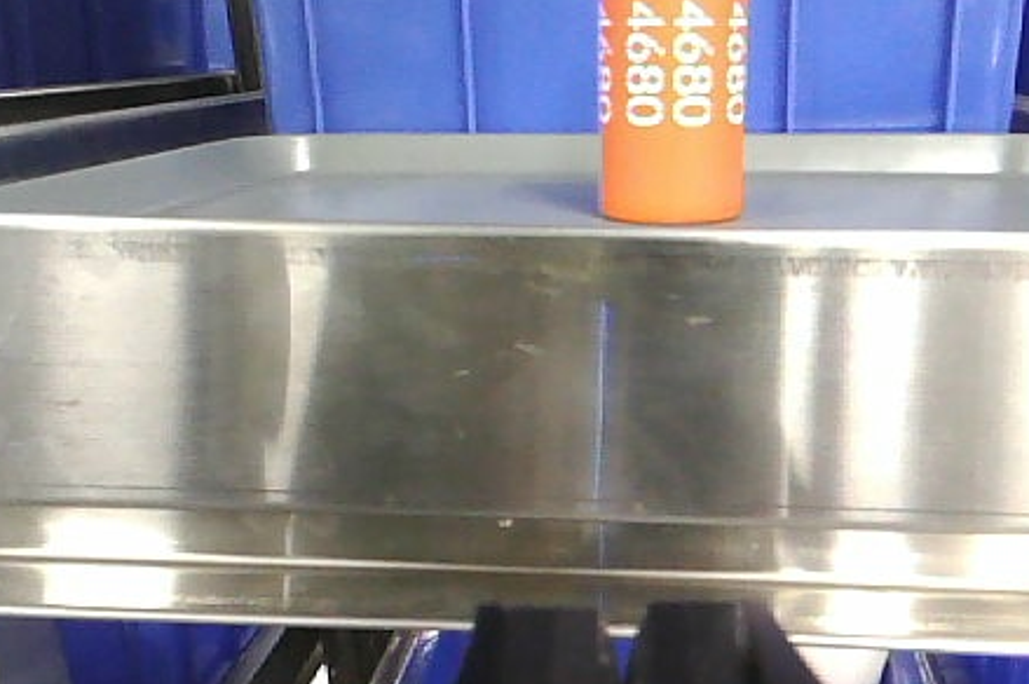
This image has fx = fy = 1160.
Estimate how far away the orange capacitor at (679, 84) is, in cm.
35.7
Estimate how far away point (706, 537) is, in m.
0.271
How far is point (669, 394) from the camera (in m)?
0.258
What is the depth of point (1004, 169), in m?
0.482
